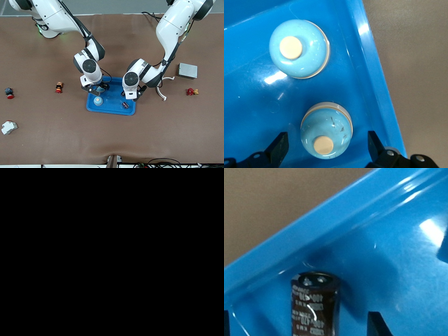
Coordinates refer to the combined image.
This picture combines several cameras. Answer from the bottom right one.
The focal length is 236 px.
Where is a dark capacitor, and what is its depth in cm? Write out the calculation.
Location: (316, 324)
Opposite edges: (292, 325), (337, 325)
Size in the image = 337 - 292 = 45 px
Physical size ≈ 2.6 cm
Distance from the camera = focal length * physical size / size in the image = 236 * 2.6 / 45 = 13.6 cm
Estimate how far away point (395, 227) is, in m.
0.136
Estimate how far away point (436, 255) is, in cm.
13.6
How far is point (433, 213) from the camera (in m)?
0.131
